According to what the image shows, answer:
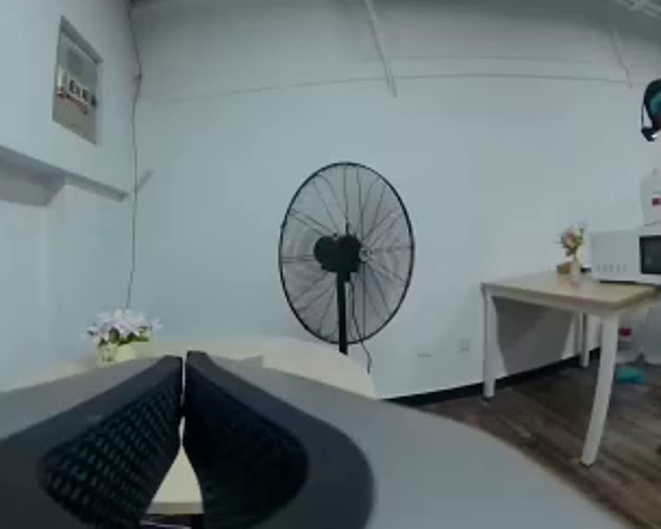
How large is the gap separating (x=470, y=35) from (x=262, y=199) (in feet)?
6.85

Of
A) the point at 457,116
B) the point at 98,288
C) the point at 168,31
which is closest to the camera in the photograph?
the point at 98,288

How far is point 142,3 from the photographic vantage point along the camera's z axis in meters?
1.69

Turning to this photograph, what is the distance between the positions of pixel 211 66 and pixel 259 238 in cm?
124.2

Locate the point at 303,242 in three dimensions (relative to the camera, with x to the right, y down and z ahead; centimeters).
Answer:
(-11.7, -9.5, 150.7)

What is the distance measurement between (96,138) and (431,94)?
2.23 metres

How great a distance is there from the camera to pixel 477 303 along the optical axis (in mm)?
2367

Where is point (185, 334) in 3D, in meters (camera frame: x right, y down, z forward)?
(-0.878, 0.474, 1.968)

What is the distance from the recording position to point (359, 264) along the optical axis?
5.144 feet

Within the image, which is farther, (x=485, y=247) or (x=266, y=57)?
(x=485, y=247)

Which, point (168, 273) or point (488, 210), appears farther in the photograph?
point (488, 210)

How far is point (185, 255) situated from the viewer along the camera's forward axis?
6.370 ft

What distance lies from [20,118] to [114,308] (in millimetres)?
1214

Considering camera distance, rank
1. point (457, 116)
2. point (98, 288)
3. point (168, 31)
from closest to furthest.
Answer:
point (98, 288) → point (168, 31) → point (457, 116)

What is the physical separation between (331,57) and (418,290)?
165.1 centimetres

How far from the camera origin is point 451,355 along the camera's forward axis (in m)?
2.35

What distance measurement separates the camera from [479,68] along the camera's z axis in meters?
2.33

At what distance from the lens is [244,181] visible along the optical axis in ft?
6.57

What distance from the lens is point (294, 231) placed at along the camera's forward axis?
1.48 metres

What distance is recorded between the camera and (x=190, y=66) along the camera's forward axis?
72.79 inches

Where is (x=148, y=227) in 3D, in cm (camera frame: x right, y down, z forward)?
(-113.5, -21.0, 186.9)

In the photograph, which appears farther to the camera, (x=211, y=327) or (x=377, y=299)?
(x=211, y=327)

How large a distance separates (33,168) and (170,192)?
994 millimetres
